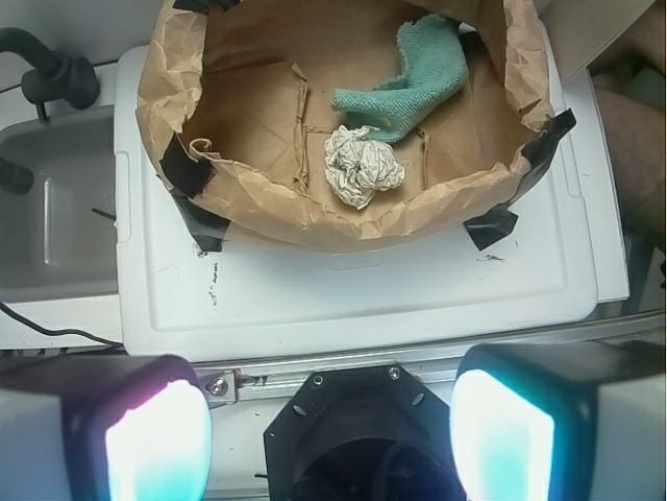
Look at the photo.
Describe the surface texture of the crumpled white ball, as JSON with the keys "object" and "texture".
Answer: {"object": "crumpled white ball", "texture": "wrinkled, with many irregular creases"}
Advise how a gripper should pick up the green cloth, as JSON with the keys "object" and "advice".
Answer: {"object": "green cloth", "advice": "Pinch a raised fold from above and lift slowly, taking care not to snag the surrounding walls."}
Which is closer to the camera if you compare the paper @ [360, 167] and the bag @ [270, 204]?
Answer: the bag
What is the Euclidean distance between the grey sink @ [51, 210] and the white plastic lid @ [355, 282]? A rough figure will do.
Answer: about 35 centimetres
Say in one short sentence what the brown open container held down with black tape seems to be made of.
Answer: It seems to be made of brown paper.
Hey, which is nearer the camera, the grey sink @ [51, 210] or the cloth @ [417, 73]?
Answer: the cloth
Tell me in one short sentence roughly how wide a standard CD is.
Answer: A standard CD is about 12 centimetres across.
